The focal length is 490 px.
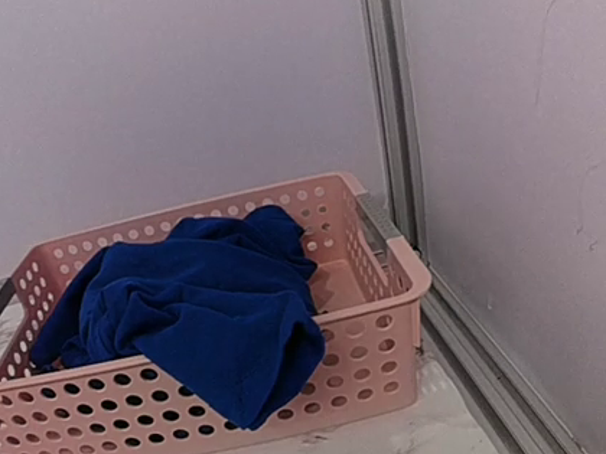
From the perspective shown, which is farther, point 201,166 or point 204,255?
point 201,166

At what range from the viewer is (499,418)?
25.6cm

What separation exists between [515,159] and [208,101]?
0.287 metres

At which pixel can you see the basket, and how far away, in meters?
[372, 333], 0.234 meters

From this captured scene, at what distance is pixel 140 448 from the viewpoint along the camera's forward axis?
251 mm

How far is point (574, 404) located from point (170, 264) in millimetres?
270

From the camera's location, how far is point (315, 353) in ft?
0.668

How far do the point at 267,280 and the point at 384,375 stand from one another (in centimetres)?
9.2

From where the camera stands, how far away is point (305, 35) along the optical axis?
448 millimetres

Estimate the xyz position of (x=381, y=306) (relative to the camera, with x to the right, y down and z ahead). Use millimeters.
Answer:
(37, 37, 228)

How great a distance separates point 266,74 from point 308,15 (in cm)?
7.0

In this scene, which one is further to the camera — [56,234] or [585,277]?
[56,234]

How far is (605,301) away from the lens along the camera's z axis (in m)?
0.227

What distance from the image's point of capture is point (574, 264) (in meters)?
0.253

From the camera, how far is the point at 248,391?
0.655 ft

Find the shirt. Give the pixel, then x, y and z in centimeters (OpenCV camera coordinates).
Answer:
[192, 312], at (-5.1, 3.9, 22.0)

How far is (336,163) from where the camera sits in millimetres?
497

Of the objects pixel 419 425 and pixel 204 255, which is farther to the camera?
pixel 204 255

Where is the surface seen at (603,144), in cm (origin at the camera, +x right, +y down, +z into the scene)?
(14.6, -4.2, 20.7)
